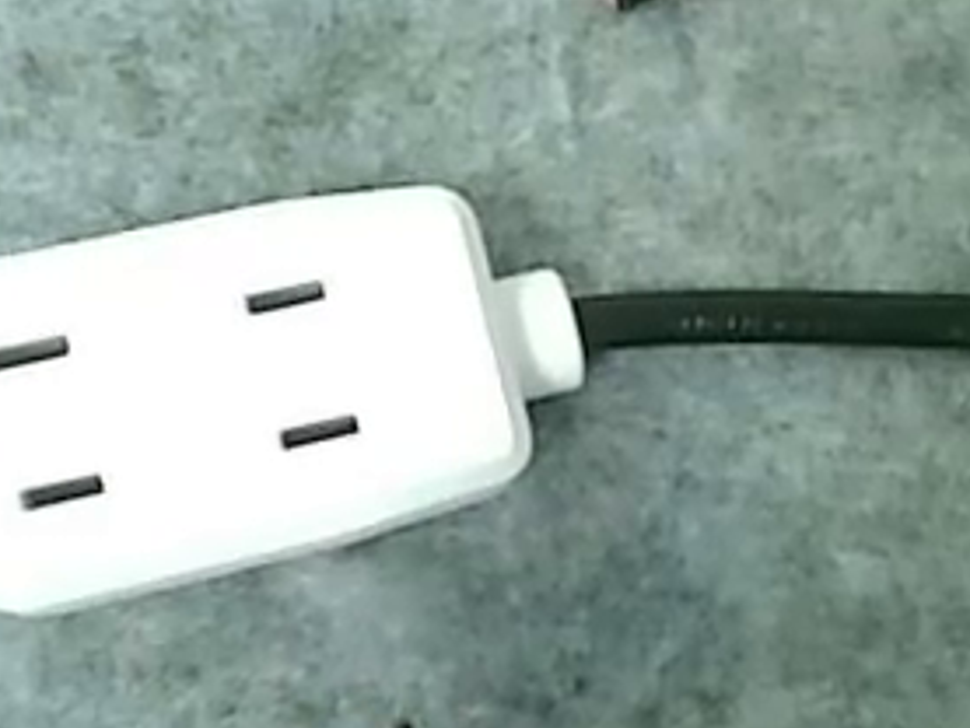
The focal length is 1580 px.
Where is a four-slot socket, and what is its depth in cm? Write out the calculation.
Location: (222, 397)
Edge pixels: (215, 214), (293, 555)
Apparent size = √((293 − 215)² + (555 − 214)²) = 350 px
Physical size ≈ 3.0 cm
Distance = focal length × physical size / apparent size = 1580 × 3.0 / 350 = 13.5 cm
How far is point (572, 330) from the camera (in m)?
0.15
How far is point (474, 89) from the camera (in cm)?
15.8
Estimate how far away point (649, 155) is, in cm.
15.7
